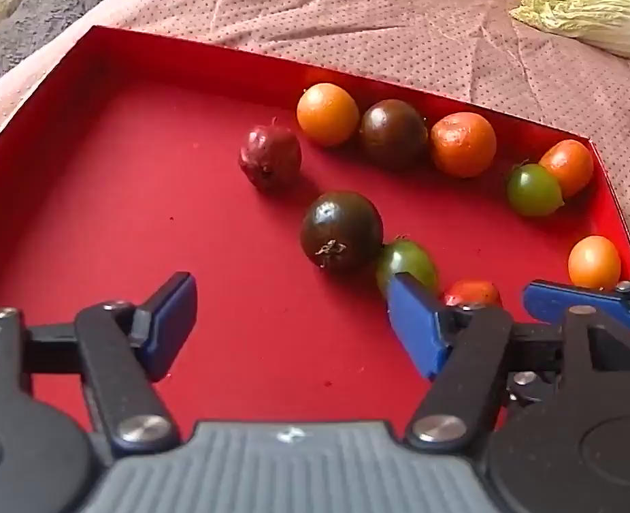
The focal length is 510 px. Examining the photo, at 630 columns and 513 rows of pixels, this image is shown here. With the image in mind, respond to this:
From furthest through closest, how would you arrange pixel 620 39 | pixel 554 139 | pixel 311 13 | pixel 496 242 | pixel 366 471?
pixel 620 39 > pixel 311 13 > pixel 554 139 > pixel 496 242 > pixel 366 471

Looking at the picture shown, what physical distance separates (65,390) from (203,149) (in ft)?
0.48

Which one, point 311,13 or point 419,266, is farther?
point 311,13

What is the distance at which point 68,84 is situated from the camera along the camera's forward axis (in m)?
0.26

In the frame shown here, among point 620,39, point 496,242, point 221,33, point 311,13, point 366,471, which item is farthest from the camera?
point 620,39

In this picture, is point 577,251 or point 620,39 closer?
point 577,251

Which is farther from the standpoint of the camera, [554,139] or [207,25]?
[207,25]

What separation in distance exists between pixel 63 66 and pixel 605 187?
0.33m

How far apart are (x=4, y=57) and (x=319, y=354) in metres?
0.66

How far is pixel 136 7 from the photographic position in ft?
1.05

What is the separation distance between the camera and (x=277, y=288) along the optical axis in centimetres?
22.9

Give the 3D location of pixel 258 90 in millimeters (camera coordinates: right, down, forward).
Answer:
(-34, -98, 289)

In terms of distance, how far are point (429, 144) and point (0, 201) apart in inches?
9.14

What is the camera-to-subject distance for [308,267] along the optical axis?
0.781 feet

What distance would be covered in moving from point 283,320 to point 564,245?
17.2 centimetres

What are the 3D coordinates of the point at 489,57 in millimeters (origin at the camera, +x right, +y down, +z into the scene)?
(142, -153, 365)

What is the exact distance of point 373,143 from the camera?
0.27 m

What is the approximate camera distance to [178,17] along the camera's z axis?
0.33 meters

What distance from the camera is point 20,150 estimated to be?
22.2 cm

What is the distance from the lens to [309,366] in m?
0.21

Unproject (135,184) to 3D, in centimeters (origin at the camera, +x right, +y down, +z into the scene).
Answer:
(-9.1, -3.4, 24.3)

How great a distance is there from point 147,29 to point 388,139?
0.617 ft

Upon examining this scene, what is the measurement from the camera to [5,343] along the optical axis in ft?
0.27
